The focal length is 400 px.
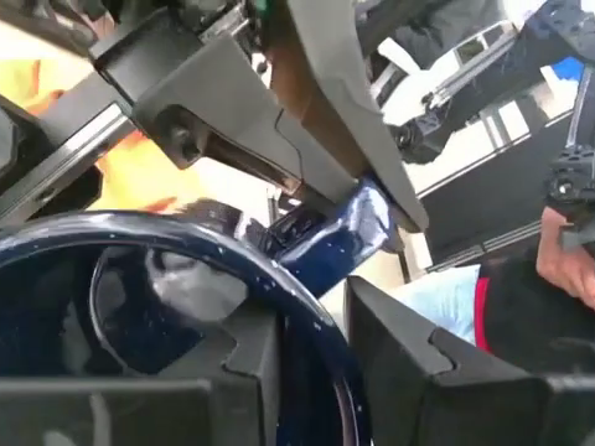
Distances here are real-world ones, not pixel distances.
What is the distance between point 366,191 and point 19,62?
45.8 cm

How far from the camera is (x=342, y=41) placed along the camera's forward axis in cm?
10.7

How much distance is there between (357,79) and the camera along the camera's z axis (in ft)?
0.359

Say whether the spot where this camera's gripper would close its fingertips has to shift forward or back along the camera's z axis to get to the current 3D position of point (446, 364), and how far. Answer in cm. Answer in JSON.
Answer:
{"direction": "back", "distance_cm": 4.8}

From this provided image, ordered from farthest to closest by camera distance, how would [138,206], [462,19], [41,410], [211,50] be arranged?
[462,19] → [138,206] → [211,50] → [41,410]

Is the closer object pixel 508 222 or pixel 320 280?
pixel 320 280

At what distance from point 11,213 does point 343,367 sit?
0.091 metres

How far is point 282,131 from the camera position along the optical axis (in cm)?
10.7

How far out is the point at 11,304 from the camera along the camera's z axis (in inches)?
4.12

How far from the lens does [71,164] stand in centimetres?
10.3

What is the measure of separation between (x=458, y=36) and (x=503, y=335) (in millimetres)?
1307

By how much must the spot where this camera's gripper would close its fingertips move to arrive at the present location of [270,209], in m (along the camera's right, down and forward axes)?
(-0.044, -0.039, 0.468)

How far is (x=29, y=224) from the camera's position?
0.085 meters

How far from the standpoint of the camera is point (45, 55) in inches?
17.27

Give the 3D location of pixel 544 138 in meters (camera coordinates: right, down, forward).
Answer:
(1.395, -0.480, 2.321)

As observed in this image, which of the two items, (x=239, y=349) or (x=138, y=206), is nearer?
(x=239, y=349)

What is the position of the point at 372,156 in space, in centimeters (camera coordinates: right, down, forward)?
(2.1, -1.8, 11.3)

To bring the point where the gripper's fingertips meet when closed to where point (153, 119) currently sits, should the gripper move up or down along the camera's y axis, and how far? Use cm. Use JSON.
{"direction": "up", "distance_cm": 4.6}

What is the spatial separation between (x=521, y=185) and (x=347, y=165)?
2.493m

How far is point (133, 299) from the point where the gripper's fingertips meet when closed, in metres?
0.060

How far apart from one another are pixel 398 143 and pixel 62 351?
659mm

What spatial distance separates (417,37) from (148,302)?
168.0 centimetres

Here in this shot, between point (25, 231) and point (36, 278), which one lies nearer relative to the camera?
point (25, 231)

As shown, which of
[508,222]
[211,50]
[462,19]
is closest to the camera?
[211,50]

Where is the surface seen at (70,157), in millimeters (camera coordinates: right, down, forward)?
(-60, -17, 103)

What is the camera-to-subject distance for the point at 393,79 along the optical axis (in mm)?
1658

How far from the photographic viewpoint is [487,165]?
97.60 inches
